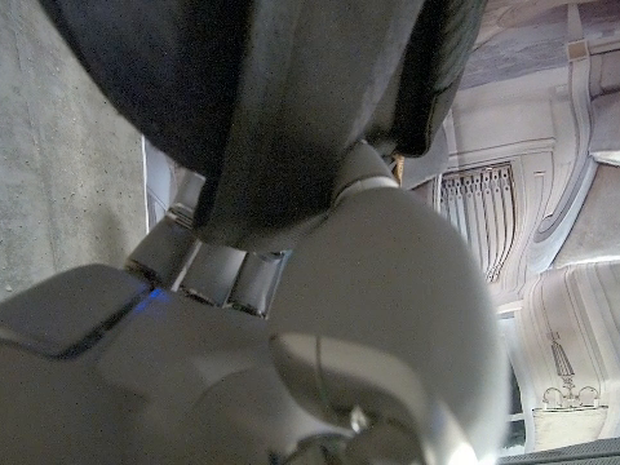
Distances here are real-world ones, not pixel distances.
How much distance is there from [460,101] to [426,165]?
3.73 inches

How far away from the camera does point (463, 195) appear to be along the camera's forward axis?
1.504 ft

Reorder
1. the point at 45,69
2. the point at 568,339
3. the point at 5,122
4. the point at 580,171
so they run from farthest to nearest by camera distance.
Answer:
the point at 568,339 > the point at 580,171 > the point at 45,69 > the point at 5,122

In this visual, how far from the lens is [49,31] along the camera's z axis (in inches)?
17.15

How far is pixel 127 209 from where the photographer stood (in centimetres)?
57.8

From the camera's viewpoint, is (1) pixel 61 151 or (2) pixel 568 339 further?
(2) pixel 568 339

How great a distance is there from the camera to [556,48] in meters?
0.451

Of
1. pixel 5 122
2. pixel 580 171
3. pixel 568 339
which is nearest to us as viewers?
pixel 5 122

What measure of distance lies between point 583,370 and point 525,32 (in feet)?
1.669

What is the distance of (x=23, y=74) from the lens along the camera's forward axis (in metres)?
0.376

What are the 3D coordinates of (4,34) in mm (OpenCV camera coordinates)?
(-417, -250, 357)

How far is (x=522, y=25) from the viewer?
0.449m

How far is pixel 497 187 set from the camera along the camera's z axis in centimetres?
45.9

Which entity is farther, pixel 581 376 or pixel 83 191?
pixel 581 376

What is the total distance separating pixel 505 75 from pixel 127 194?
70.4 cm

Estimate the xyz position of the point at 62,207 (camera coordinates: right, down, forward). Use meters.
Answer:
(-0.387, -0.036, 0.412)

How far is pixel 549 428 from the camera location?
0.534m

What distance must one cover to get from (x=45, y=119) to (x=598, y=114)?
32.16 inches

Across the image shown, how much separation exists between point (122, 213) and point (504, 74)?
701 millimetres

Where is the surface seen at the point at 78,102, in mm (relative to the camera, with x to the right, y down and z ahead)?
(-416, -215, 478)

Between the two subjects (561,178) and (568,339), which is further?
(568,339)

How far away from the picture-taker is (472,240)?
1.525 ft

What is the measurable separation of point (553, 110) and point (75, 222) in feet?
2.459
